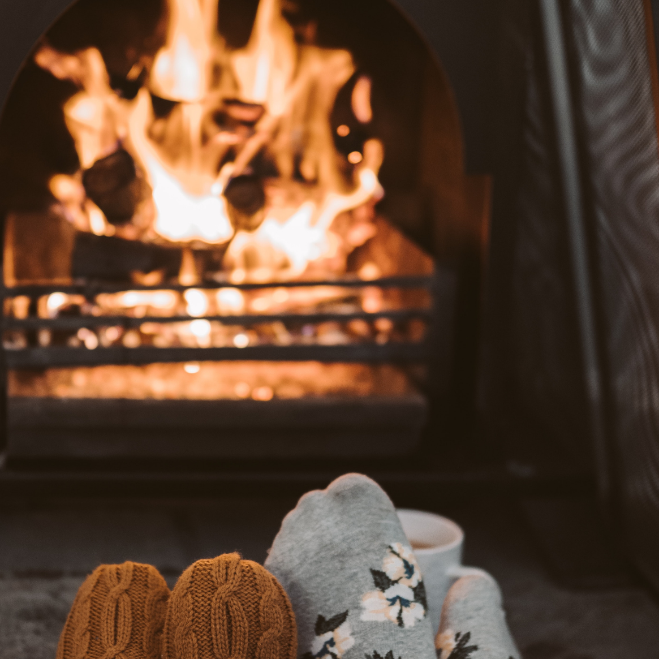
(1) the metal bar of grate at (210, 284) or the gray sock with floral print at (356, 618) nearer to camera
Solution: the gray sock with floral print
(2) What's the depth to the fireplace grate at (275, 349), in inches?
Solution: about 49.1 in
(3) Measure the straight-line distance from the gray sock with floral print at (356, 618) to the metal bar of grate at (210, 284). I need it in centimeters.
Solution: about 33.6 cm
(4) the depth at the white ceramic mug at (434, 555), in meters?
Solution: about 1.111 m
